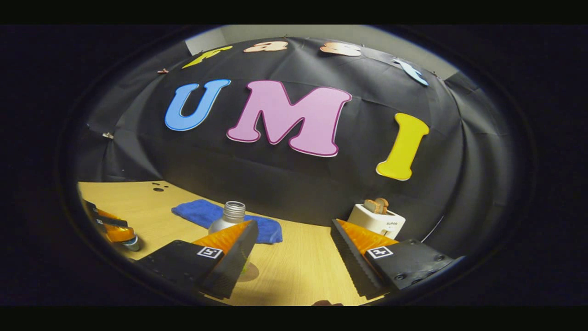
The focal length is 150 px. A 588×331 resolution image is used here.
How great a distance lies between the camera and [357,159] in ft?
1.555

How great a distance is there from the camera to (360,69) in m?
0.430

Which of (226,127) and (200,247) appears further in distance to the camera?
(226,127)

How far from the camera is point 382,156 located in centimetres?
46.5

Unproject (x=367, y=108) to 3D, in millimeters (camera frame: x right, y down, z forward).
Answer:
(268, -258, 446)

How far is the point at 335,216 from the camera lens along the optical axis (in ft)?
1.737

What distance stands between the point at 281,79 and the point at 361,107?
0.319m

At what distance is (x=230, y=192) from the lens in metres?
0.525

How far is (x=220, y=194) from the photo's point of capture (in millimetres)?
528

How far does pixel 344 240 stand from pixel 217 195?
0.564 metres

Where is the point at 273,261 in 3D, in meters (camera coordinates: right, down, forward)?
(-0.053, 0.246, 0.276)

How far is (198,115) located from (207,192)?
0.368 m

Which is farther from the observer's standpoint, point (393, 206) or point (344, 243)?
point (393, 206)

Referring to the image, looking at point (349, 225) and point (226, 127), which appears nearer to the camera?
point (349, 225)

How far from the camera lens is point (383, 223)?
31.7 cm

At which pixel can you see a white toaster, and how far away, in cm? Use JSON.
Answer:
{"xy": [376, 219], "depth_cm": 33.1}

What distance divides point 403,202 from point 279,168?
21.05 inches

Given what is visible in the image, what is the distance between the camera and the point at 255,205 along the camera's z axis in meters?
0.530
